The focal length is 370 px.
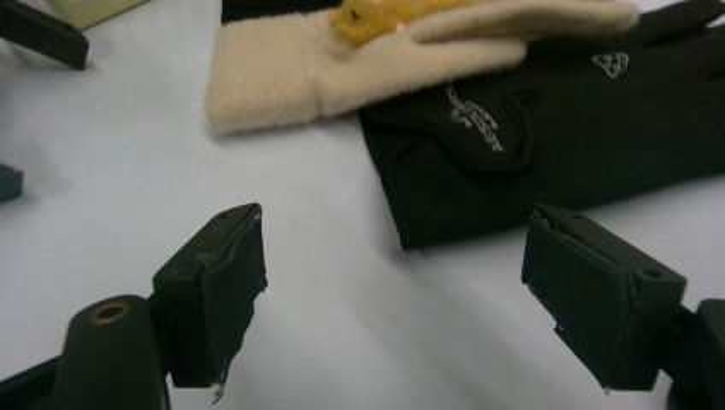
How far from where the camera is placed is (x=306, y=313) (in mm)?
135

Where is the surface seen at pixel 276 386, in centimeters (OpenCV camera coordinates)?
(-2.9, 6.1, 12.4)

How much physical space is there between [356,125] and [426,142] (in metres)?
0.040

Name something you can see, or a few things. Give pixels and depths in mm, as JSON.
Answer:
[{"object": "black glove", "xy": [554, 128], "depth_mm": 152}]

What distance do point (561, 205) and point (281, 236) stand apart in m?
0.109

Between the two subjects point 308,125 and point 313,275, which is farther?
point 308,125

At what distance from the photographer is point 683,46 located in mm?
173

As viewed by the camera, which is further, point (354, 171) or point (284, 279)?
point (354, 171)

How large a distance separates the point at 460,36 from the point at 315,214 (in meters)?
0.104

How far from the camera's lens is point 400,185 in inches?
5.79

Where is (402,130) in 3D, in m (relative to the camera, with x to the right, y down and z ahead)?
(0.018, -0.032, 0.161)

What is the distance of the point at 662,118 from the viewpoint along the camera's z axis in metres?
0.153

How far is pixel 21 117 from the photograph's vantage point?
0.197m

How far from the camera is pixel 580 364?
12.1 cm

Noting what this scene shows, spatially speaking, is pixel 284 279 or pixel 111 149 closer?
pixel 284 279

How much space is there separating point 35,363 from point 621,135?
240mm

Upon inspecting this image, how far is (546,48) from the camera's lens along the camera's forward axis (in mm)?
178

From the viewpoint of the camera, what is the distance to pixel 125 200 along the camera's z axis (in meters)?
0.167
